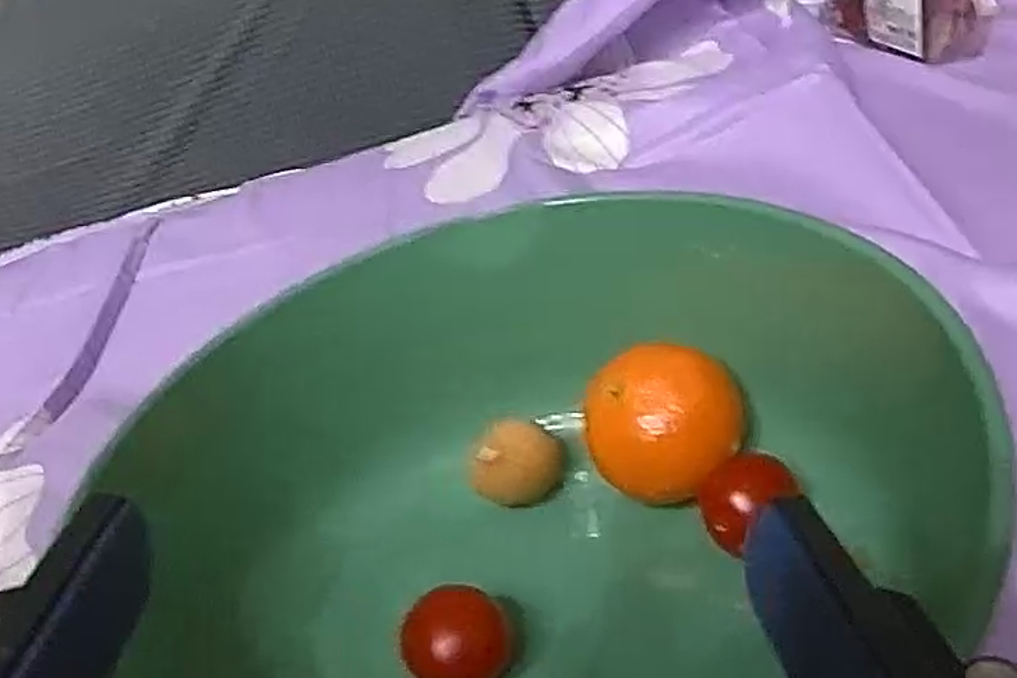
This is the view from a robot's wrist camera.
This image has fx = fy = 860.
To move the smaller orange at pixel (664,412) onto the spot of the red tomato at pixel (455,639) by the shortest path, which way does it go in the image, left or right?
left
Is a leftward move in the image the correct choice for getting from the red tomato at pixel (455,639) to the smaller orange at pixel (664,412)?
no
